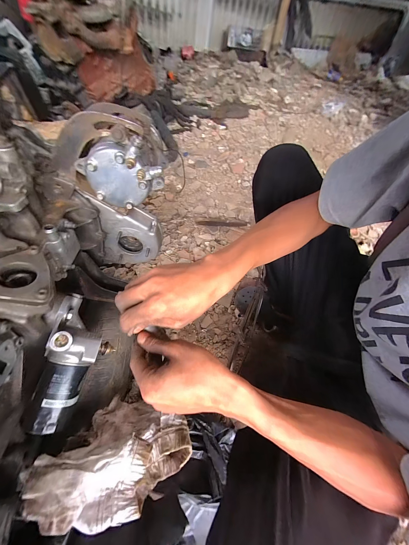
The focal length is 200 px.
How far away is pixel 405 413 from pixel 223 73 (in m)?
2.360

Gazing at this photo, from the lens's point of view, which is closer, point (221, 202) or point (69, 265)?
point (69, 265)

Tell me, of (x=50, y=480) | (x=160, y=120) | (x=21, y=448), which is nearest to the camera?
(x=50, y=480)

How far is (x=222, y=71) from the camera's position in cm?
170.8

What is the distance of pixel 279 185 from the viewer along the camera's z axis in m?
0.421

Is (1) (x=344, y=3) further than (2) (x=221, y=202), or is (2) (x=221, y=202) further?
(1) (x=344, y=3)

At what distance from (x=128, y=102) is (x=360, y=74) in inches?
70.25

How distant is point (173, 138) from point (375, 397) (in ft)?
4.994

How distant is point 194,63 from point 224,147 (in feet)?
4.028

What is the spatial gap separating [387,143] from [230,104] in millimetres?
1649

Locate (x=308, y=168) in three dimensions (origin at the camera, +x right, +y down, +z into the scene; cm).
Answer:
(21.0, -20.9, 40.9)

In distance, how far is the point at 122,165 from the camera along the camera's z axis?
1.169 ft

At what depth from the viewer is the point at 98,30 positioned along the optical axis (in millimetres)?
872

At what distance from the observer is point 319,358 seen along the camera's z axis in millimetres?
357

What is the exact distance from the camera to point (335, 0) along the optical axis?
4.139ft

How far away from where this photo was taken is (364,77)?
157.5cm

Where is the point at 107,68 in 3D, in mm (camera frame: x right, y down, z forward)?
(-493, -1042, 1035)

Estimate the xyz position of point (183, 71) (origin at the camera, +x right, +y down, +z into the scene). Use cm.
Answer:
(-18.2, -176.6, 178.1)

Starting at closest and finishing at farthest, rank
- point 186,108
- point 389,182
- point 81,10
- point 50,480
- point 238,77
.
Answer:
1. point 389,182
2. point 50,480
3. point 81,10
4. point 186,108
5. point 238,77

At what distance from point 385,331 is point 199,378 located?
0.212 metres

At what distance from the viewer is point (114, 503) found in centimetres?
33.2

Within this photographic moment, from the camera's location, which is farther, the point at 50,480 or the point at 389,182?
the point at 50,480

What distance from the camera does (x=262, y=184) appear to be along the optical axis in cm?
42.0
